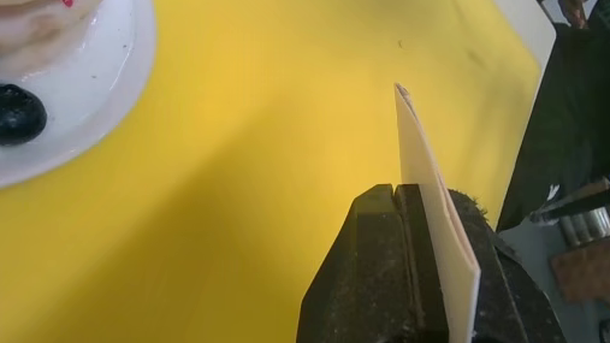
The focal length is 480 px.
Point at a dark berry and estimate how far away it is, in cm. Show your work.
Pixel: (13, 112)
Edge pixels: (15, 86), (15, 145)
Size in the image = 145 - 86 = 59 px
Physical size ≈ 1.2 cm
Distance from the camera = focal length × physical size / size in the image = 480 × 1.2 / 59 = 9.8 cm
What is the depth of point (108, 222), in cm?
11.8
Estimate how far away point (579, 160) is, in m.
0.934
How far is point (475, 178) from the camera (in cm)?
25.8
